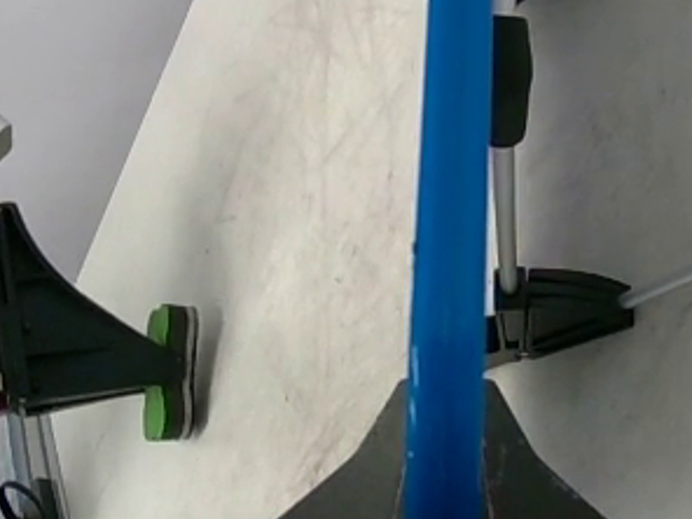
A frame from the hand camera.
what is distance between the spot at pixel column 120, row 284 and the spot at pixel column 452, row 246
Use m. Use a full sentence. The distance of the spot at pixel column 120, row 284 from the spot at pixel column 452, row 246 is about 0.635 metres.
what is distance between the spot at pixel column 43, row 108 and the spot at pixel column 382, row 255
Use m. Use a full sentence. The distance of the spot at pixel column 43, row 108 from the spot at pixel column 382, row 255 is about 0.496 metres.
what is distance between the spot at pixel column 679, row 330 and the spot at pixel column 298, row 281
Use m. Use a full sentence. The distance of the spot at pixel column 679, row 330 from the spot at pixel column 298, row 281 is about 0.237 metres.
